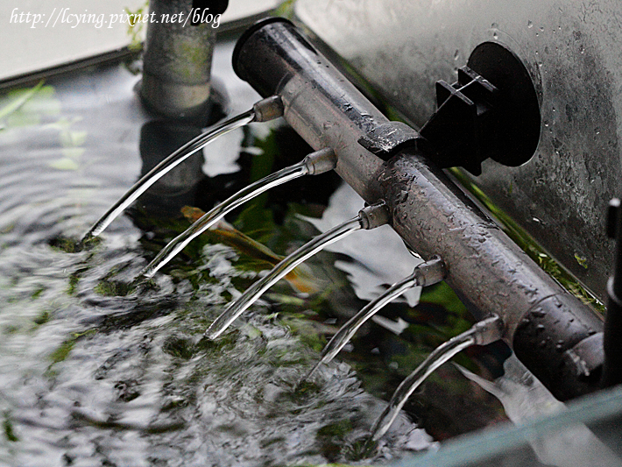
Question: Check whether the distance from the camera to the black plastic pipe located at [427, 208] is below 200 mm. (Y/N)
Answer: N

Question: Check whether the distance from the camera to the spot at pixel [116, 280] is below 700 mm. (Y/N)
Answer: Y

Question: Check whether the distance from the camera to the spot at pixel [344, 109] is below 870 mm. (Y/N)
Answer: Y

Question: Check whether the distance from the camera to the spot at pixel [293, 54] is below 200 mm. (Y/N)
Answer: N

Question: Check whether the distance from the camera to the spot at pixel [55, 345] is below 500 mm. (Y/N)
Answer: Y

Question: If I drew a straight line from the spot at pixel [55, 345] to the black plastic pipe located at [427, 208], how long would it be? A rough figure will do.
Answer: approximately 122 mm

